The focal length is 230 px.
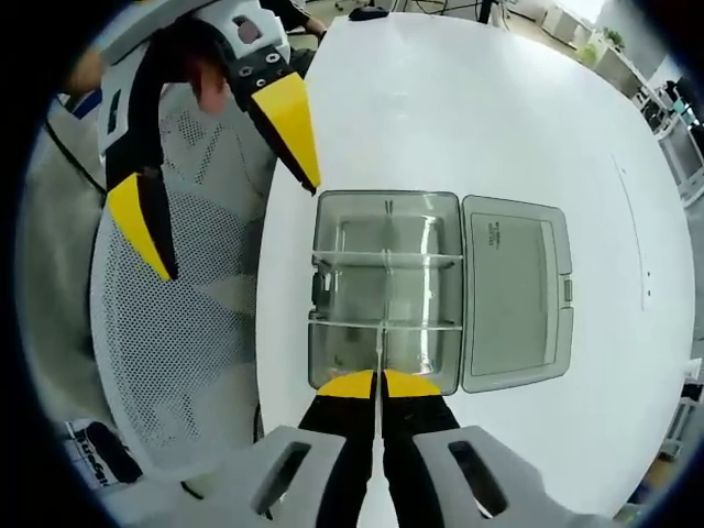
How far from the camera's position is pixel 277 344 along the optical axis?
0.216 metres

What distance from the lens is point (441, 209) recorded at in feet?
0.630

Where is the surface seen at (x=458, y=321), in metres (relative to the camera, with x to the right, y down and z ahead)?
(0.070, 0.043, 0.172)

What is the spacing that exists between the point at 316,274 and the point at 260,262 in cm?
9.2

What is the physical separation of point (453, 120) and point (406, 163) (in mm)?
101

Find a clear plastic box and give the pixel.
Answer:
(385, 288)

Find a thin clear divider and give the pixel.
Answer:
[378, 350]

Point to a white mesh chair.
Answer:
(182, 330)

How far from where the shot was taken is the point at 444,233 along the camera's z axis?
0.692ft

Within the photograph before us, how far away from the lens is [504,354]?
0.164 m

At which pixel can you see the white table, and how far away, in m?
(462, 121), 0.239 m

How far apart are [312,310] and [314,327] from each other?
13mm

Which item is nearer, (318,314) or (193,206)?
(318,314)

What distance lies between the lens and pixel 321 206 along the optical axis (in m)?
0.184

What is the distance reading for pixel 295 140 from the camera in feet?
0.231

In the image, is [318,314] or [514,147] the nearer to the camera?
[318,314]

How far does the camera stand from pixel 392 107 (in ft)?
0.824

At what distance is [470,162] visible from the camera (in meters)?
0.229

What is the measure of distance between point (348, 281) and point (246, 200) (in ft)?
0.540

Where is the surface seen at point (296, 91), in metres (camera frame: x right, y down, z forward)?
(-0.027, -0.065, 0.064)

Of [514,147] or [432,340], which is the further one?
[514,147]
